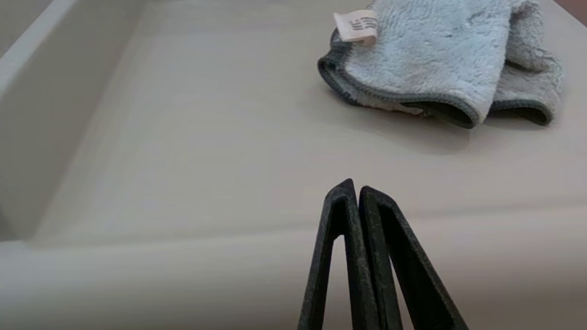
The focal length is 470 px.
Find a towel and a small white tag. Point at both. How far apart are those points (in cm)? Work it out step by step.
Towel: pixel (456, 65), depth ≈ 25.6 cm
Small white tag: pixel (356, 23), depth ≈ 26.1 cm
Difference across the image ≈ 6.0 cm
Depth difference = 26.1 - 25.6 = 0.5 cm
Distance = √(difference across the image² + depth difference²) = √(6.0² + 0.5²) = 6.0 cm
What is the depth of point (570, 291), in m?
0.216
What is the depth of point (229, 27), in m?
0.382
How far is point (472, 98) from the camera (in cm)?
24.9
